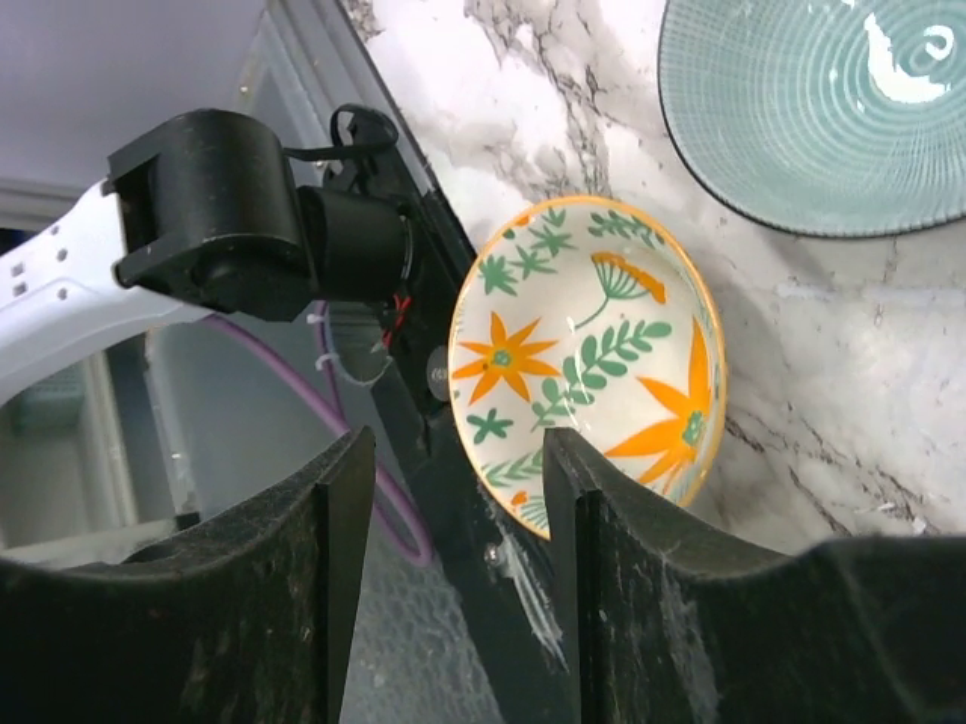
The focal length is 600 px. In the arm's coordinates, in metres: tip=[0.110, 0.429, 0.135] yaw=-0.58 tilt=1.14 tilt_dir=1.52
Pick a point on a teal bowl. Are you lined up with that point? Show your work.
Teal bowl: at (817, 113)
Spot straight below the gripper: (678, 416)
Offset right in the image ≈ 0.054 m
Offset up in the image ≈ 0.095 m
Image right, in the arm's axes = (cos(yaw), sin(yaw)) = (cos(-0.58), sin(-0.58)) = (0.836, -0.548)
Image up, in the arm's axes = (-sin(yaw), cos(yaw)) = (0.548, 0.836)
Move = offset right × image right + offset up × image up = 0.054 × (0.836, -0.548) + 0.095 × (0.548, 0.836) = (0.097, 0.050) m
Target = tip + move = (0.110, 0.429) + (0.097, 0.050) = (0.207, 0.479) m
Length of the move = √(0.097² + 0.050²) = 0.109 m
Lined up (within 0.02 m)? 0.109 ≥ 0.02, so no
